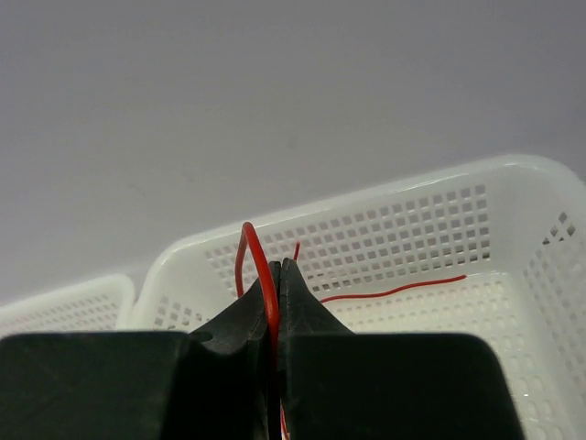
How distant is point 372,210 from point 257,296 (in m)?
0.198

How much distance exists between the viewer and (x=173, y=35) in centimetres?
20.0

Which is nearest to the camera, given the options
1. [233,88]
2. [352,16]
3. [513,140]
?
[352,16]

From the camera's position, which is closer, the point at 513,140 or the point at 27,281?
the point at 513,140

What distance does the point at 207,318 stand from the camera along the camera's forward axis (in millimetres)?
356

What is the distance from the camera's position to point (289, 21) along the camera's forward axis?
7.74 inches

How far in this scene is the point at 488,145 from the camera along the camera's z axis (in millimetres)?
259

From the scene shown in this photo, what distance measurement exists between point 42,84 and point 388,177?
24.2 cm

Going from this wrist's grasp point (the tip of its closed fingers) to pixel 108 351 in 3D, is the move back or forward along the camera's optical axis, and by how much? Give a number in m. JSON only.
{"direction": "back", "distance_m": 0.116}

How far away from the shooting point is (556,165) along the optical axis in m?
0.236

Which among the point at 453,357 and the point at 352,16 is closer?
the point at 453,357

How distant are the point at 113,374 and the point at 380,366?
0.024 meters

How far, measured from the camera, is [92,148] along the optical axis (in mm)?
254

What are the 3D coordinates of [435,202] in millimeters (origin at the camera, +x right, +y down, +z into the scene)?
(108, -16, 277)

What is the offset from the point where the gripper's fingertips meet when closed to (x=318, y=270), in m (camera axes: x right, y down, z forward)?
(0.027, 0.025, 0.183)

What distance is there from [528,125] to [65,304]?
17.26 inches

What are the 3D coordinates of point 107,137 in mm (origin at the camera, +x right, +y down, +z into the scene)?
(-129, -59, 248)

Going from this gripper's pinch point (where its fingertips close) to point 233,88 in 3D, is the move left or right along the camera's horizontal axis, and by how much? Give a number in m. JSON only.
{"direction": "left", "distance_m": 0.033}

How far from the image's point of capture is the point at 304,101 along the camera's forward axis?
232mm

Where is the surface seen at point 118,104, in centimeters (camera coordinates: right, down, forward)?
(-11.3, -7.6, 23.1)

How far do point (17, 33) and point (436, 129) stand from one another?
259 mm

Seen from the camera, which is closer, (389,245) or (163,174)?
(163,174)

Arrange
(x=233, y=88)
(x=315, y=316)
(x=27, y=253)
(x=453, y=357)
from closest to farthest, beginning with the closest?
(x=453, y=357) → (x=315, y=316) → (x=233, y=88) → (x=27, y=253)

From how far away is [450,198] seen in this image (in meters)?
0.274

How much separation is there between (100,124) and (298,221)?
0.159 meters

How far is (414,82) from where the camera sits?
224 millimetres

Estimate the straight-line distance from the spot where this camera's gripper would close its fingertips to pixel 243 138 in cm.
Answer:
13.3
